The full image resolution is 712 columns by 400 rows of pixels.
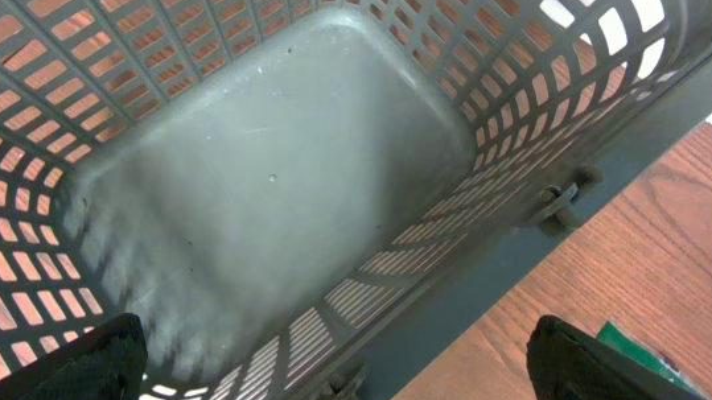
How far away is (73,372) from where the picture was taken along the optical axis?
7.3cm

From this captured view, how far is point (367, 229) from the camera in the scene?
1.302ft

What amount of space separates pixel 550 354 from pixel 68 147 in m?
0.392

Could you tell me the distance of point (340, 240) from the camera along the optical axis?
1.288ft

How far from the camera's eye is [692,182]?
1.496 feet

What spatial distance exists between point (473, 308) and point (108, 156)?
0.361 m

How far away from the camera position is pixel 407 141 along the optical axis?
41.6cm

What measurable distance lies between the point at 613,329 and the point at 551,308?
0.061 metres

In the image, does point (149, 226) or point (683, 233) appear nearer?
point (149, 226)

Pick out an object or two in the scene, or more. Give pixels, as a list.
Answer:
- grey mesh basket (502, 108)

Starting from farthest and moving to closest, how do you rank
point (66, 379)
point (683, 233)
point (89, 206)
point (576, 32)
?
point (683, 233), point (89, 206), point (576, 32), point (66, 379)

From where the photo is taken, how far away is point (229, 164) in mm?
396

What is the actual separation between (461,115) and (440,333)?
306mm

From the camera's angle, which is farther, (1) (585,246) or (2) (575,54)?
(1) (585,246)

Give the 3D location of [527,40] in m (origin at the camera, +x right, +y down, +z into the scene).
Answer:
(0.122, -0.114, 0.307)

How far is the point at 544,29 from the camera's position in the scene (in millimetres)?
296

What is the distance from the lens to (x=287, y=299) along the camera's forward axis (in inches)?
14.93

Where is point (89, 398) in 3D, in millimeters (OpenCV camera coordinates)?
(-50, 37, 78)
